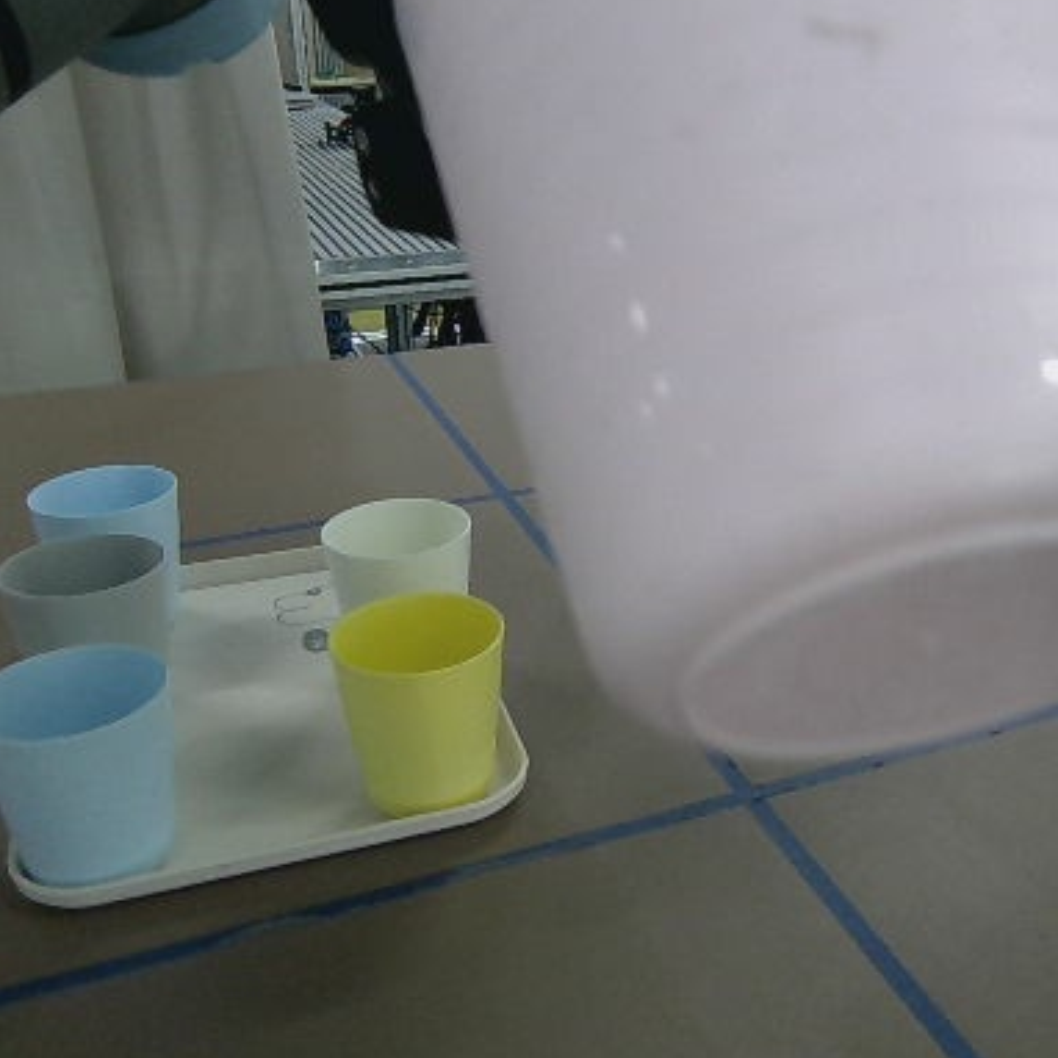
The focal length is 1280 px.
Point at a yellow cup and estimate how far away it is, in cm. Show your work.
Position in the image: (414, 691)
Endpoints: (409, 596), (450, 805)
Apparent size = sqrt((450 - 409)^2 + (805 - 596)^2) = 213 px
Real size: about 9.7 cm
Distance from the camera = focal length * real size / apparent size = 1280 * 9.7 / 213 = 58.3 cm
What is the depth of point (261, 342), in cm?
177.9
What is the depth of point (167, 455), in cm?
100.6
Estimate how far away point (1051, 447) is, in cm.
14.1
